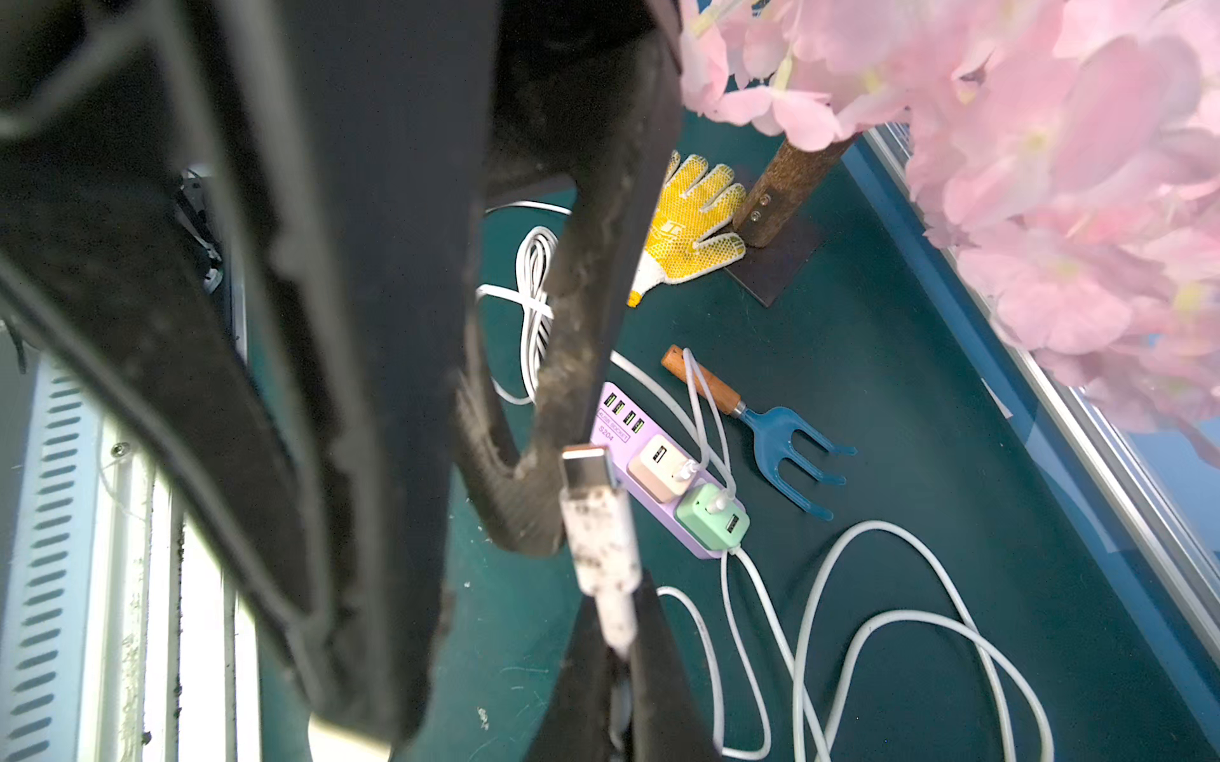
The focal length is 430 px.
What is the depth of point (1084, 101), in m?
0.103
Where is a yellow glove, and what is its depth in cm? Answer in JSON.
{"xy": [696, 204], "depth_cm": 51.2}
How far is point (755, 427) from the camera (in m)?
0.413
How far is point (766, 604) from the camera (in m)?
0.354
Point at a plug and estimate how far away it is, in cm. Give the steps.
Position in the image: (663, 469)
Edge pixels: (645, 490), (680, 449)
Span in the image = sqrt((680 - 645)^2 + (490 - 449)^2) = 54 px
True span ≈ 4.3 cm
Distance from the camera = focal length * true span / span in the image = 430 * 4.3 / 54 = 34.2 cm
